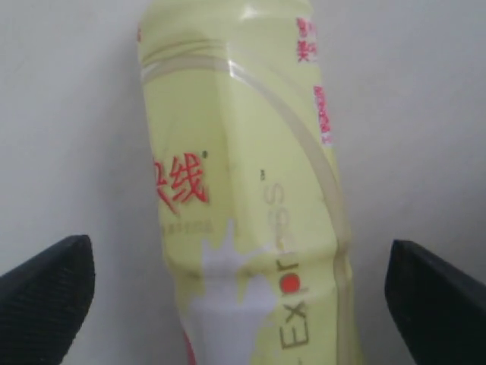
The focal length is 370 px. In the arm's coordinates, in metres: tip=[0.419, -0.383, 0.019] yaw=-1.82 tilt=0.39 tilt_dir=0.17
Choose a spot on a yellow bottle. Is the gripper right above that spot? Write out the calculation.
Yellow bottle: at (254, 222)
Where the gripper would land: (246, 265)
Gap right in the picture ≈ 0.004 m
Gap up in the picture ≈ 0.017 m
Picture right, in the arm's axes = (cos(yaw), sin(yaw)) = (cos(-1.82), sin(-1.82)) = (-0.247, -0.969)
Picture up, in the arm's axes = (-sin(yaw), cos(yaw)) = (0.969, -0.247)
Move = gap right * picture right + gap up * picture up = 0.004 * (-0.247, -0.969) + 0.017 * (0.969, -0.247) = (0.015, -0.008) m
New position = tip + move = (0.419, -0.383) + (0.015, -0.008) = (0.434, -0.391) m
Length of the move = sqrt(0.015^2 + (-0.008)^2) = 0.017 m
Lined up (within 0.02 m)? 0.017 < 0.02, so yes
